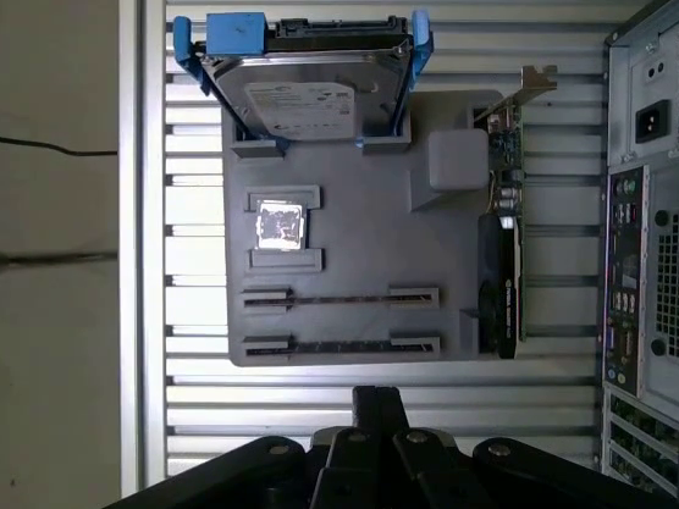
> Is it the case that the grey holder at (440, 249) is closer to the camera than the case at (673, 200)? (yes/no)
No
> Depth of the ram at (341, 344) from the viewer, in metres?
0.368 m
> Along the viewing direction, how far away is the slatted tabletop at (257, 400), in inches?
14.9 in
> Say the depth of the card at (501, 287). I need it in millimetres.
296 mm
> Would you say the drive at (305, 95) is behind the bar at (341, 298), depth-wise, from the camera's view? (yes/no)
No
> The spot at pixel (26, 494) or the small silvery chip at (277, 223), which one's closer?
The small silvery chip at (277, 223)
